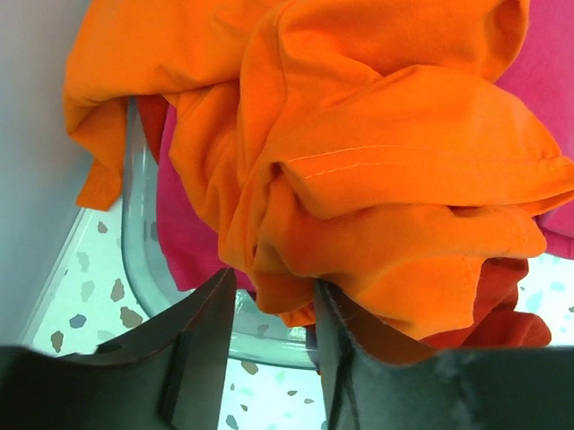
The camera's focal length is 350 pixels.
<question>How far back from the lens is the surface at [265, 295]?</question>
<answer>roughly 141 mm</answer>
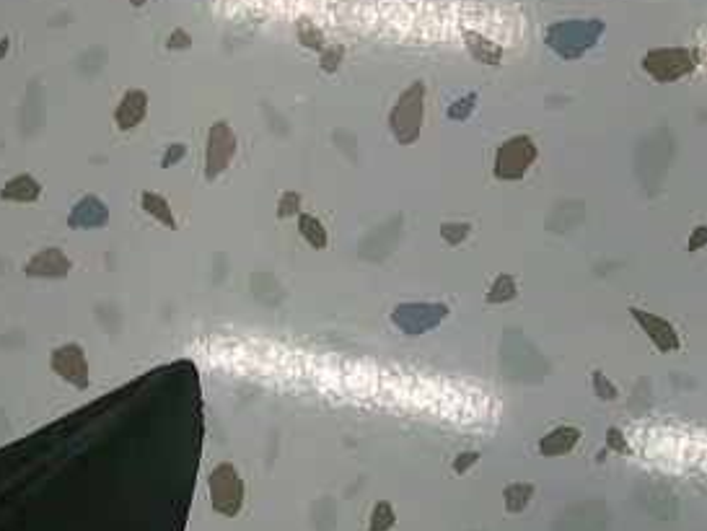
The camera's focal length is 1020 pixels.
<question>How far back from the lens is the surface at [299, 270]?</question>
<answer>roughly 355 mm</answer>
